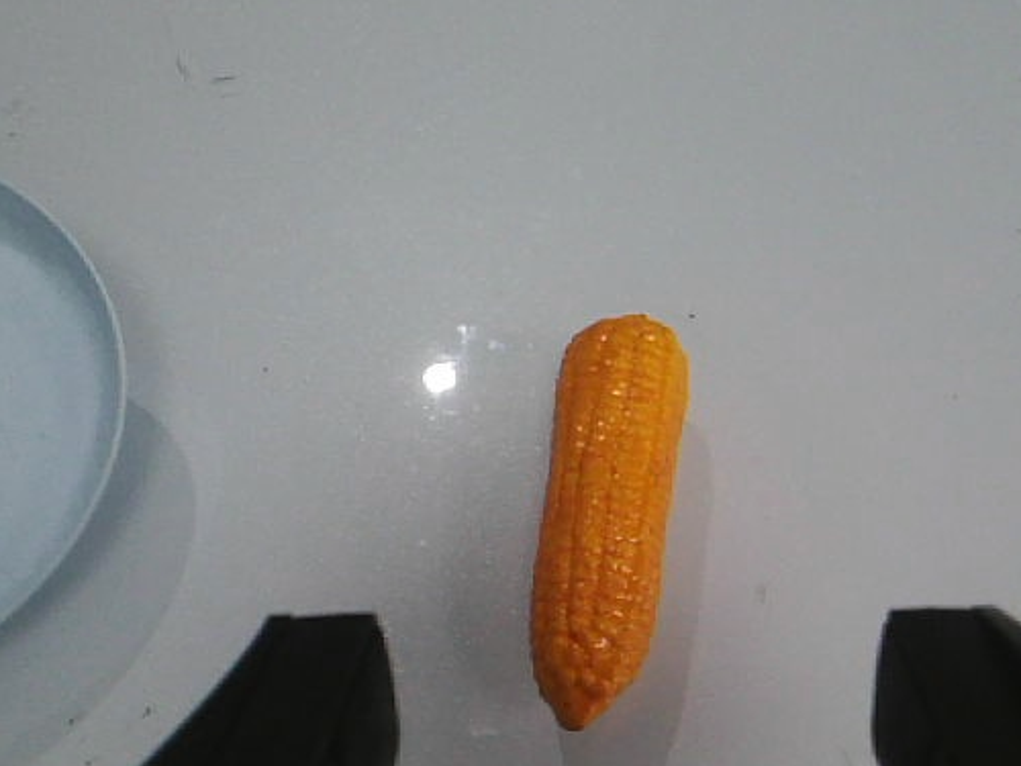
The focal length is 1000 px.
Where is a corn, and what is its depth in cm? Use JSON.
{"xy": [623, 380], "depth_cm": 32.2}
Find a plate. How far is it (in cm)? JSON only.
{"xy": [41, 340], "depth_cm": 38.7}
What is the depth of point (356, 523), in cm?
34.8
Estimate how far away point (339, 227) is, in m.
0.41
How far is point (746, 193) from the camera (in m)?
0.41
